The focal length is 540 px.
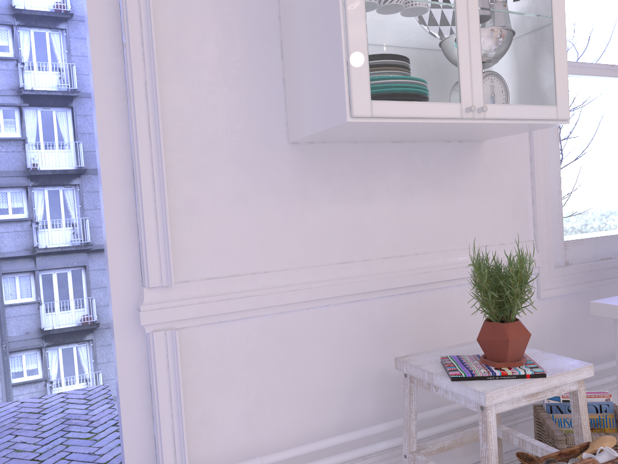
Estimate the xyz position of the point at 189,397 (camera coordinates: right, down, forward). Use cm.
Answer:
(-36, 49, 160)

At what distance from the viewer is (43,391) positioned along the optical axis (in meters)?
4.43

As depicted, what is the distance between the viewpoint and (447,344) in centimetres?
201

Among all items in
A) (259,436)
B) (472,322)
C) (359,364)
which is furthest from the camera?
(472,322)

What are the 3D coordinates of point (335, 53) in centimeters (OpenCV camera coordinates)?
(7, -47, 140)

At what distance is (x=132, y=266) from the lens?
1.57 m

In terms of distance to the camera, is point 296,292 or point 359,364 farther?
point 359,364

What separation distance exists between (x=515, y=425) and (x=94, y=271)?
12.0ft

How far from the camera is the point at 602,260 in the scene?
243 cm

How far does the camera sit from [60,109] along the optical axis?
4465 mm

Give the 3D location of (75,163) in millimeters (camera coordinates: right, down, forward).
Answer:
(-1970, -579, 4520)

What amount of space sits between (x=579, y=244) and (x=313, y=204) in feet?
4.36

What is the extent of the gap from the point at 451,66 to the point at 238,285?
2.93 feet

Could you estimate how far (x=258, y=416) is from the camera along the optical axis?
1.69 m

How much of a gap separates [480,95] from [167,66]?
91cm

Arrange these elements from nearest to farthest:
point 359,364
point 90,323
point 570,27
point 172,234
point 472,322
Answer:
point 172,234
point 359,364
point 472,322
point 570,27
point 90,323

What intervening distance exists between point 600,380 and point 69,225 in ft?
13.1

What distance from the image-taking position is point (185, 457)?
1.55 m

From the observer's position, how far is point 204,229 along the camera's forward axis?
1610 mm

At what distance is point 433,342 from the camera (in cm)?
198

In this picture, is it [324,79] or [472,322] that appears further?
[472,322]

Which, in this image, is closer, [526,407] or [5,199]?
[526,407]

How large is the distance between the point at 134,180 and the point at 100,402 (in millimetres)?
1976
